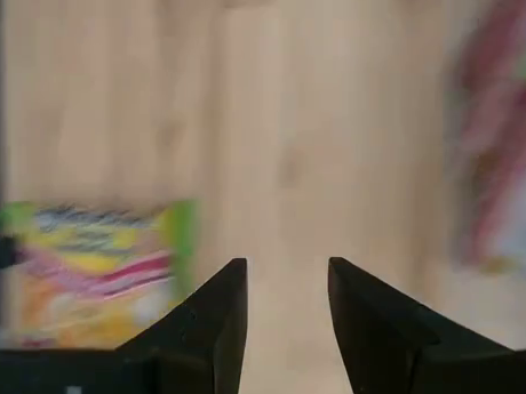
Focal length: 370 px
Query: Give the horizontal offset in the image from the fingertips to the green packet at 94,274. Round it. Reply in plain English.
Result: Seen from the wrist camera, the green packet at 94,274 is offset from the fingertips by 0.12 m left.
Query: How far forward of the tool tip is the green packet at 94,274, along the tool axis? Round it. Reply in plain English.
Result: Looking down the gripper's axis, the fingertips are behind the green packet at 94,274 by 0.12 m.
